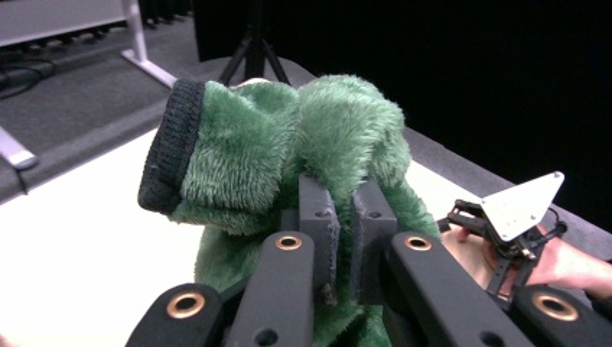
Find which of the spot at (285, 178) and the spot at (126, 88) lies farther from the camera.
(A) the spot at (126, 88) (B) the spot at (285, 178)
A
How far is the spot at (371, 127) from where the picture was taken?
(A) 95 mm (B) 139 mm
A
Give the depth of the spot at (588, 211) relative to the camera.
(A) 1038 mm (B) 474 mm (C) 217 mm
A
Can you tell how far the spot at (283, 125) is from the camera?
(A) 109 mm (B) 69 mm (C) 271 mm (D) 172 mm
A
